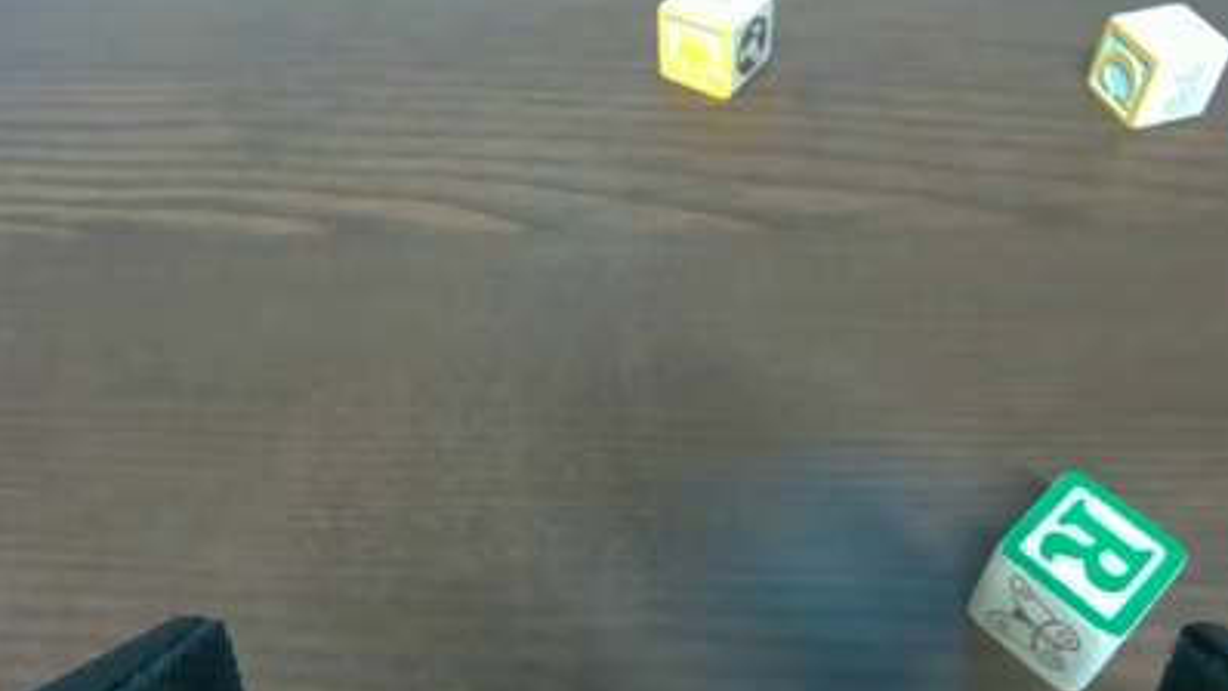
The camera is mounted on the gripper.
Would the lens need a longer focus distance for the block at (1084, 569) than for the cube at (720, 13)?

no

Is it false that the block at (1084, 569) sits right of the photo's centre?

no

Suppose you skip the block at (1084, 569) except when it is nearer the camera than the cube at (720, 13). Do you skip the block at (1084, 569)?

no

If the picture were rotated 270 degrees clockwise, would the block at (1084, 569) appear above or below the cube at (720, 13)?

above

